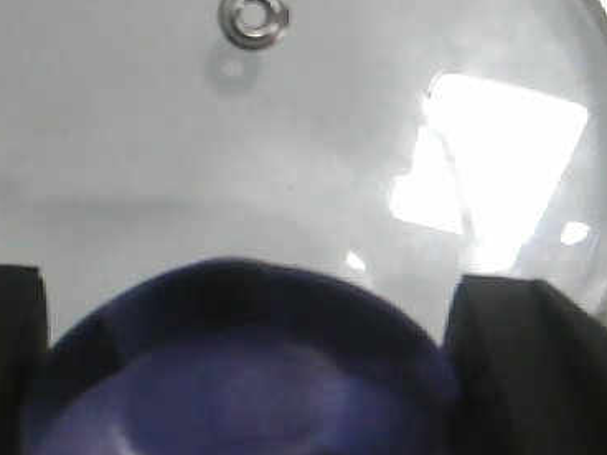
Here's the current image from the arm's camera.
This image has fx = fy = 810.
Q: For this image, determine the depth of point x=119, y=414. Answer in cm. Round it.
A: About 10 cm.
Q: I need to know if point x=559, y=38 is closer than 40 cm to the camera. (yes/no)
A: Yes
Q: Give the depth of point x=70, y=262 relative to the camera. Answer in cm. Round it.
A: Close to 16 cm.
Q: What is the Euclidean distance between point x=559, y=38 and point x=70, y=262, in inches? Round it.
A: Close to 4 in.
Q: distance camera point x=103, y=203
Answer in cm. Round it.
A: It's 16 cm away.
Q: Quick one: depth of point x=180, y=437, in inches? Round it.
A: 4 in.
